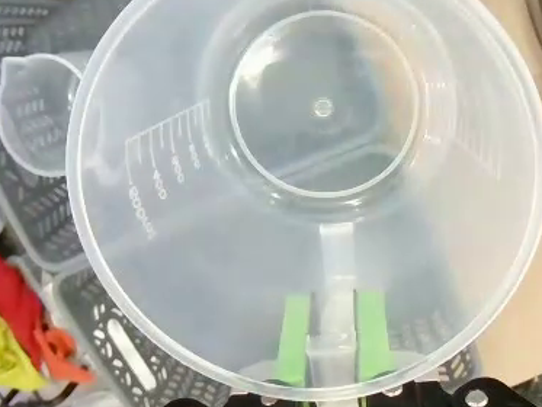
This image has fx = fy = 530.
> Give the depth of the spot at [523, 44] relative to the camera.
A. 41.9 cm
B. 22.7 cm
A
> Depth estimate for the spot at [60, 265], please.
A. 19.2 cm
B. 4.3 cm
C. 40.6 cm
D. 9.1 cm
C
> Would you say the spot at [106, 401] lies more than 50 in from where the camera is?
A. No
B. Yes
B
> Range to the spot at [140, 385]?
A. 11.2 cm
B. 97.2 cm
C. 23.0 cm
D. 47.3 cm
D
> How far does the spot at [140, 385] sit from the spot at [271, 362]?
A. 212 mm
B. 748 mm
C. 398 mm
C
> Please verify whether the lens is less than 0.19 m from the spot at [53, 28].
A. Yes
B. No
B
